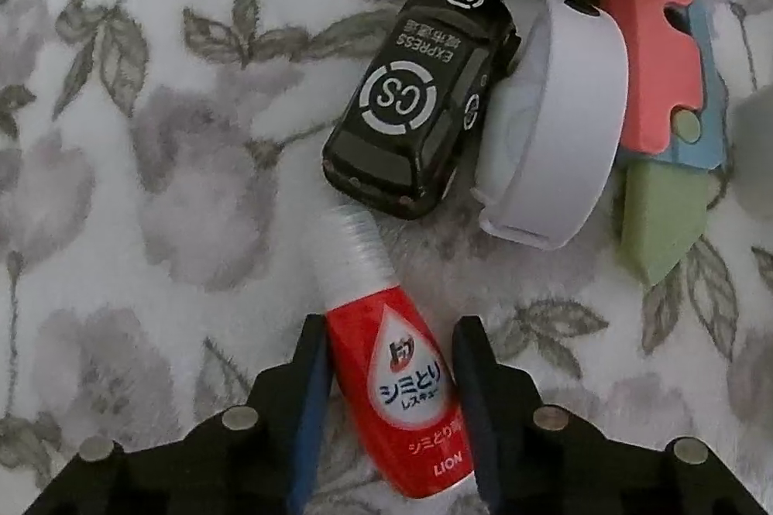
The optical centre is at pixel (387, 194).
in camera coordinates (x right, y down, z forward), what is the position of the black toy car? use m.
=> (0.001, -0.012, 0.104)
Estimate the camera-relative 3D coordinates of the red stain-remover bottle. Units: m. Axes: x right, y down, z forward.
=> (0.001, 0.036, 0.101)
